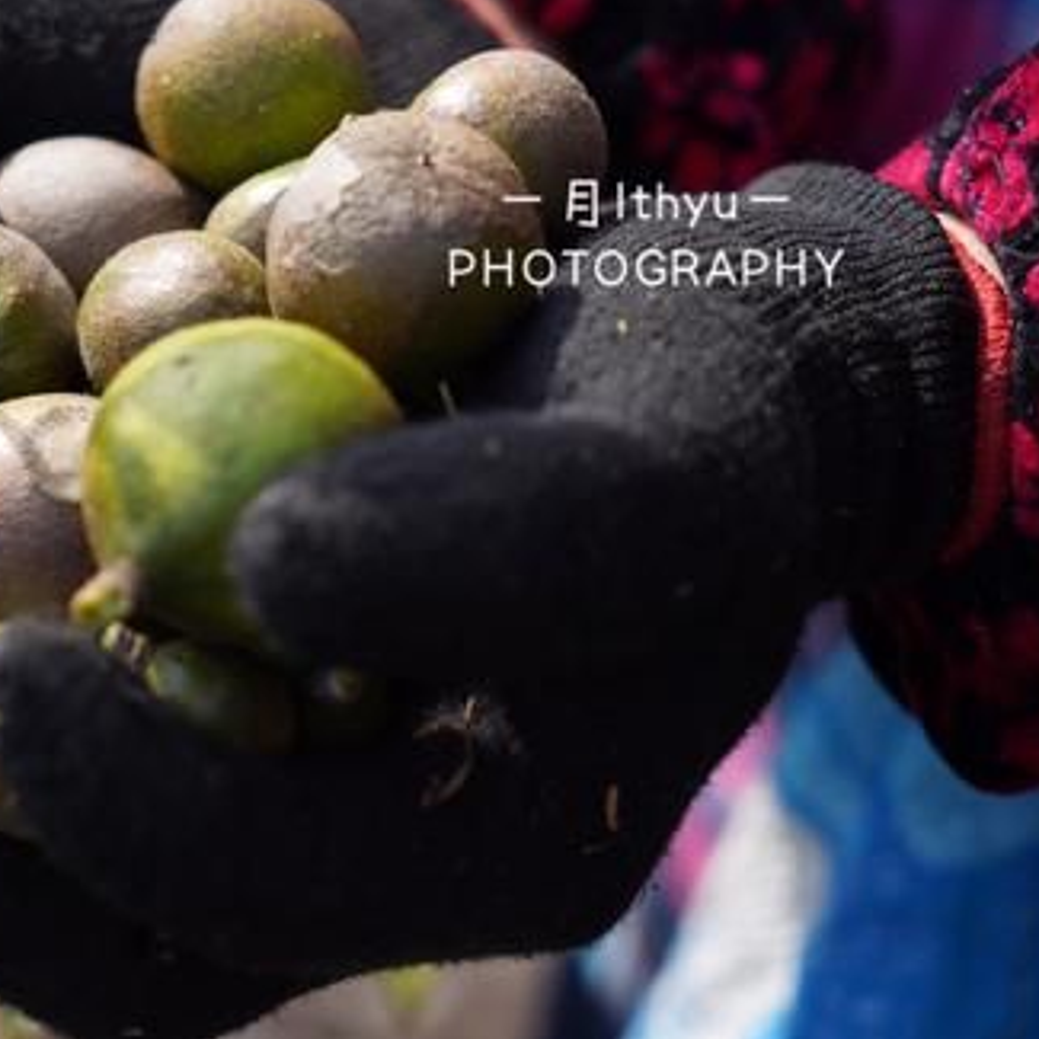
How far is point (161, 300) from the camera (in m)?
0.481
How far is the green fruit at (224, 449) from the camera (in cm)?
44.4
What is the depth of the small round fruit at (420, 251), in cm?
47.0
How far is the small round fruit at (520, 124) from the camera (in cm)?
49.6
